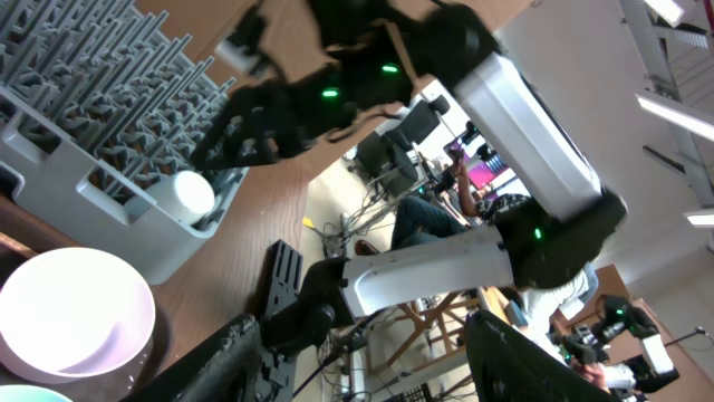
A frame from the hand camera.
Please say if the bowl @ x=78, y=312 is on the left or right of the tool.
Left
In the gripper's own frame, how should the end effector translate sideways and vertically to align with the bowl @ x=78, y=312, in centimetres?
Left: 26.9cm / down: 17.4cm
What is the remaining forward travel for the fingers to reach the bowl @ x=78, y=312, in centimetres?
Around 19.0cm
